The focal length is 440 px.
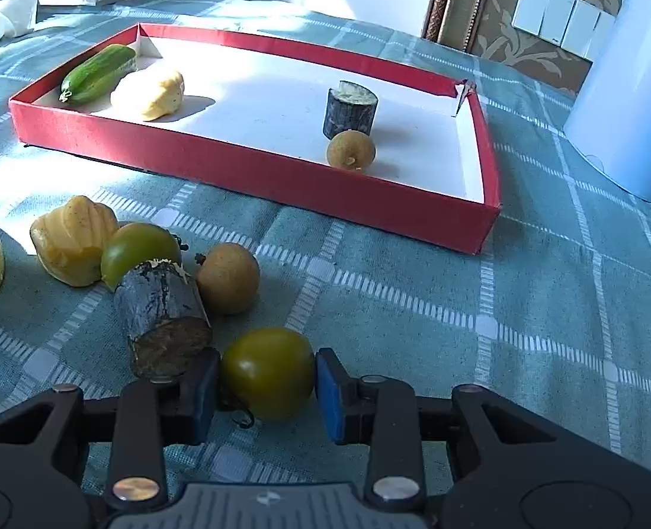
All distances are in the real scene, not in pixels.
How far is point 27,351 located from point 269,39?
0.32 m

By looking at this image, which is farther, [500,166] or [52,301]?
[500,166]

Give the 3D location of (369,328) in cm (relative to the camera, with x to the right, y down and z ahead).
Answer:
(2.1, 2.9, 20.3)

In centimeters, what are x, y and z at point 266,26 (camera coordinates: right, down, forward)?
(-6.4, -28.8, 47.9)

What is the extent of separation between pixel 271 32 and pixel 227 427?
45.1 centimetres

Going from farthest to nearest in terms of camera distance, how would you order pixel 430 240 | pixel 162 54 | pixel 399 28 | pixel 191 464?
1. pixel 399 28
2. pixel 162 54
3. pixel 430 240
4. pixel 191 464

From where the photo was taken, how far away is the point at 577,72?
58.9 cm

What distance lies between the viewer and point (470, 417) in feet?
0.26

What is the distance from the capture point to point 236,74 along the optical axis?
13.97 inches

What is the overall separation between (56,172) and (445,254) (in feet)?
0.79

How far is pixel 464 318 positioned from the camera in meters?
0.22

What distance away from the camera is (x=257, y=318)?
194 millimetres

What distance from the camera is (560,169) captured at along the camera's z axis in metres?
0.37

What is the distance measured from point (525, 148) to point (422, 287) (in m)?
0.23

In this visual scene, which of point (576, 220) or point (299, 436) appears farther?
point (576, 220)

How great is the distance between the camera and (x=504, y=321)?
0.729 feet

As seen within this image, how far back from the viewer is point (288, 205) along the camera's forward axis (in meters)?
0.25

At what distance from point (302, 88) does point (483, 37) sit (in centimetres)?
41.8

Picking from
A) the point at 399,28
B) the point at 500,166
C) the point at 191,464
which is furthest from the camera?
the point at 399,28

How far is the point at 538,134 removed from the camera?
16.12 inches

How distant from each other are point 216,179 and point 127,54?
0.17 meters

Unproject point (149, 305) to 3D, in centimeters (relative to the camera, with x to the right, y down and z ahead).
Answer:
(-6.3, 1.5, 15.0)

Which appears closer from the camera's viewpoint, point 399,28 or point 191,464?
point 191,464
